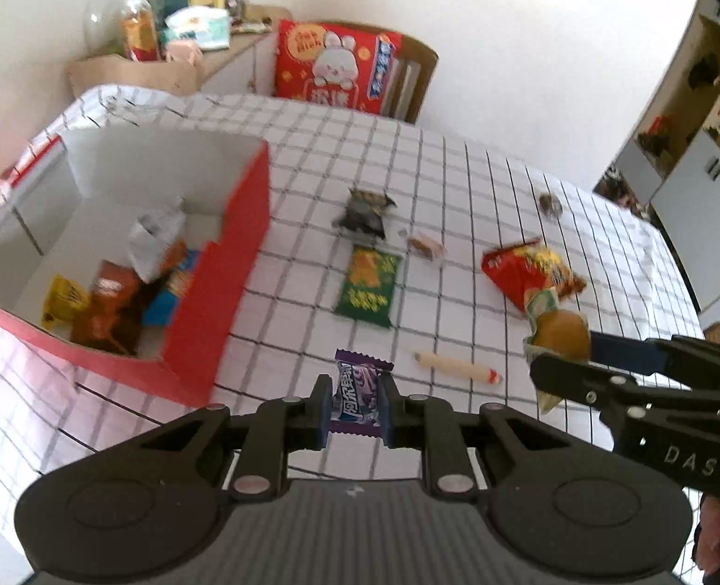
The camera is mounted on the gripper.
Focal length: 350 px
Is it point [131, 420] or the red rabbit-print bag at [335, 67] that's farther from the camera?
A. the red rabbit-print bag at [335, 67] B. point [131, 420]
A
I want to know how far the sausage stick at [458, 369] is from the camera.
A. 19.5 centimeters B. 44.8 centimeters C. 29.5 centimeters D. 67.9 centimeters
C
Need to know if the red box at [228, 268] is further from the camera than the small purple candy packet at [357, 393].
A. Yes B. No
A
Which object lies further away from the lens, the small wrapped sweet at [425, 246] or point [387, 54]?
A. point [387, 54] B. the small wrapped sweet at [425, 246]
A
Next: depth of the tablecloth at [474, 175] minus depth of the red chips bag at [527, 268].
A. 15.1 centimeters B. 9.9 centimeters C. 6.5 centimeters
A
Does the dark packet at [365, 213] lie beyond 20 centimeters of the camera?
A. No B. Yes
B
